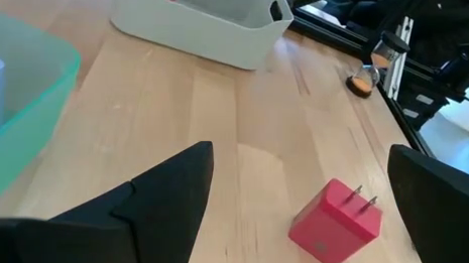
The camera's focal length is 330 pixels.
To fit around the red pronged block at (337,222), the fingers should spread 6.2 centimetres.
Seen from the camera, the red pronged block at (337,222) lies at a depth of 23.2 centimetres.
